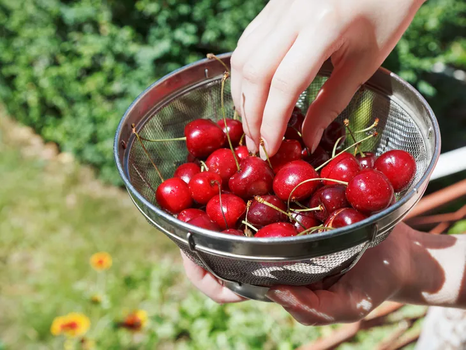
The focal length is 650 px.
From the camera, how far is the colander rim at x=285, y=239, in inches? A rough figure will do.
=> 12
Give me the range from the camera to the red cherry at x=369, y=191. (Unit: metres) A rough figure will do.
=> 0.34
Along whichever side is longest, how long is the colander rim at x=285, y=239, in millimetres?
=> 150
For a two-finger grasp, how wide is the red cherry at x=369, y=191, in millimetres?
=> 25
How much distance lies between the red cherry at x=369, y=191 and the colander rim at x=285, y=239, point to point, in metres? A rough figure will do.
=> 0.07
